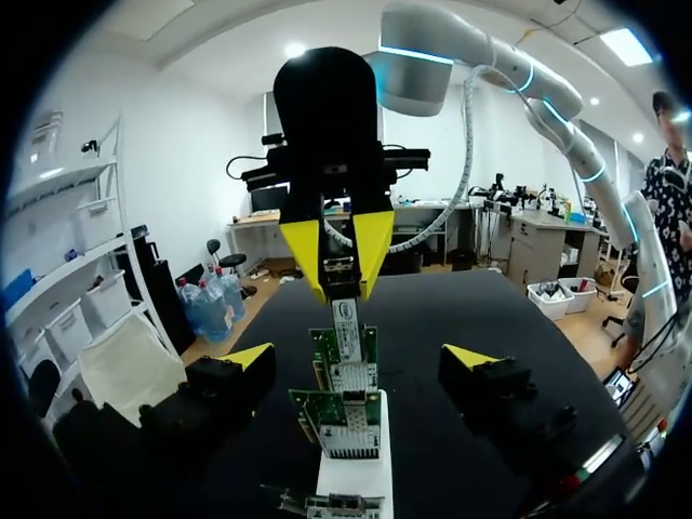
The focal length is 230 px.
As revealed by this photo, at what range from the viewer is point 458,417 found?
228mm

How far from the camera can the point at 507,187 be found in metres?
2.42

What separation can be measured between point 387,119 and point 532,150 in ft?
6.78

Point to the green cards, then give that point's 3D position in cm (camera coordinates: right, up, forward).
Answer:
(344, 417), at (-0.9, -11.6, 14.4)

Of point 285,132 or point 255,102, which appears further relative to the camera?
point 255,102

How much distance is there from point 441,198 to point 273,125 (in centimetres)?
253.2

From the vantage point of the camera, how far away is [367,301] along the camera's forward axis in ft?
1.78

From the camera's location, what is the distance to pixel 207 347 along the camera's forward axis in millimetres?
1436

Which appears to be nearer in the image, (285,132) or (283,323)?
(285,132)

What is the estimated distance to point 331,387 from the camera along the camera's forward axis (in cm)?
22.8

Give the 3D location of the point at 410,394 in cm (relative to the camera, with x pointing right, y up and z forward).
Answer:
(7.7, -18.6, 28.3)

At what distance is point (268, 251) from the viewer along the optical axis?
3312mm

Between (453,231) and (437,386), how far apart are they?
2.71m

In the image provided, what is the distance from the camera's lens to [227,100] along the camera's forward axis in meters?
2.05

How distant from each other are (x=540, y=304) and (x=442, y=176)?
1948 mm

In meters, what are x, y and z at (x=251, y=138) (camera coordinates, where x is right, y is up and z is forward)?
(-1.554, 1.854, 2.733)

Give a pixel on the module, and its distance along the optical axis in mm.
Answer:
(344, 315), 110 mm

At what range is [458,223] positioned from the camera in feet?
8.65

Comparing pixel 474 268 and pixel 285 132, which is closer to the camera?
pixel 285 132
